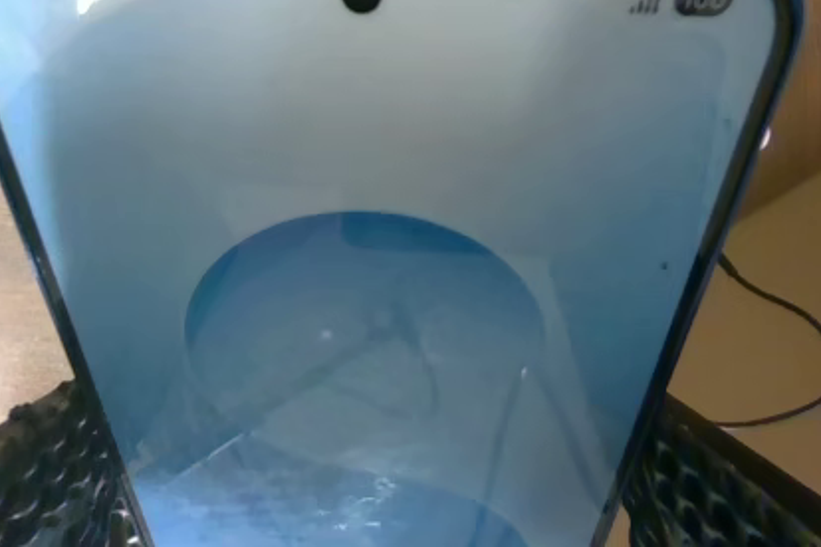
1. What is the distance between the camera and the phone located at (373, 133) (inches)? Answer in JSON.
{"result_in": 2.4}
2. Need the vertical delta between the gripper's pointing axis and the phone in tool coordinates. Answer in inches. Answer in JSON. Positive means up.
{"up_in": 2.0}
